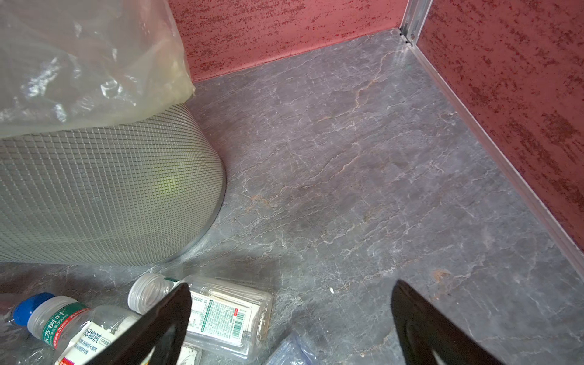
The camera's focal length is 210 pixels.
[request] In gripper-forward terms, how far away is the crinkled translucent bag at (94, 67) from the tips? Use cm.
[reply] 5.5 centimeters
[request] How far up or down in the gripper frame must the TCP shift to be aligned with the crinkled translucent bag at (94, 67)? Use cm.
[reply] up: 8.7 centimeters
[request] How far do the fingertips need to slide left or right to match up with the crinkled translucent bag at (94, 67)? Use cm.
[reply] left: 9.6 centimeters
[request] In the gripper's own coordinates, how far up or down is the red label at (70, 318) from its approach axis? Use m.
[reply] down: 0.156 meters
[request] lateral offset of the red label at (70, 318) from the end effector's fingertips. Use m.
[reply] left: 0.251 meters
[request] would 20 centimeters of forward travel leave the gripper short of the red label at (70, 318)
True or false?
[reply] false
